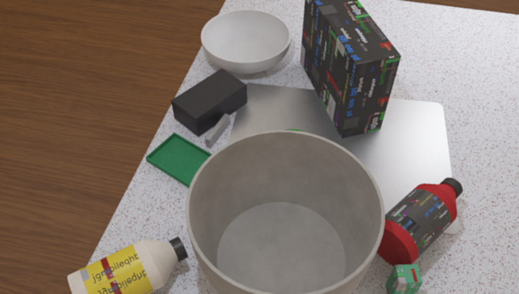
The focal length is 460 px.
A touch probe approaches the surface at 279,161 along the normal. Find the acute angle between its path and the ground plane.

7°.

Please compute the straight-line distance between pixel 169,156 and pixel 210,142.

3 in.

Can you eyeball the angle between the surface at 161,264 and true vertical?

35°.

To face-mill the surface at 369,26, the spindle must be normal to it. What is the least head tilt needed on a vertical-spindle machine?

0°.

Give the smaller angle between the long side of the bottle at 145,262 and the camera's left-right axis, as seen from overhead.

31°.

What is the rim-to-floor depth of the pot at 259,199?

5 in.

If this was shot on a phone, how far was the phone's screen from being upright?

49°.

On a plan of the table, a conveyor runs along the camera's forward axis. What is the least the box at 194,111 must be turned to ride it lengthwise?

44°.

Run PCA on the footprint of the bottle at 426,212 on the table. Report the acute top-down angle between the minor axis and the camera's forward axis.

42°.

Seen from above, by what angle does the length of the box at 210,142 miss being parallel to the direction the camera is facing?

27°.

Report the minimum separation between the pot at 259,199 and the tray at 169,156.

3 in.

